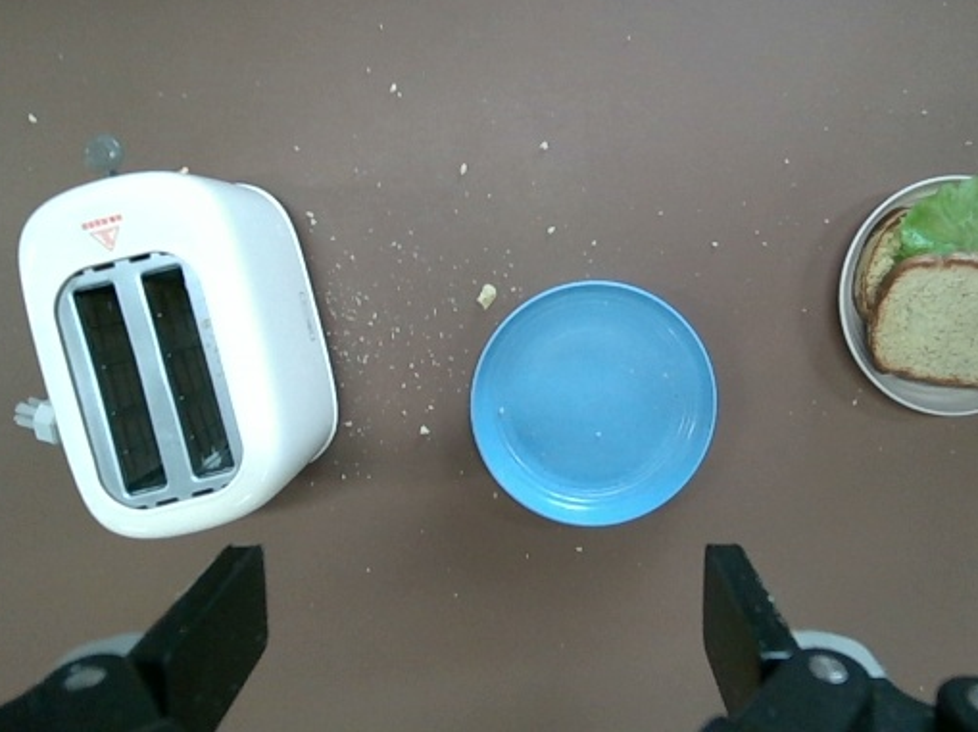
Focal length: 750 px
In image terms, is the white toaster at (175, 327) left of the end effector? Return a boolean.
true
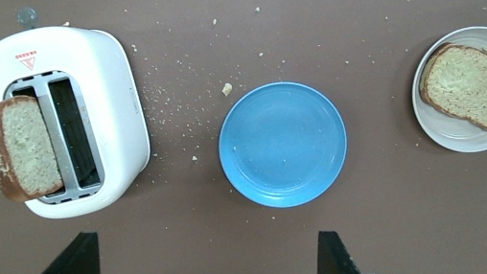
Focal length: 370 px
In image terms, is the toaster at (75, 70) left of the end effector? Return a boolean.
true
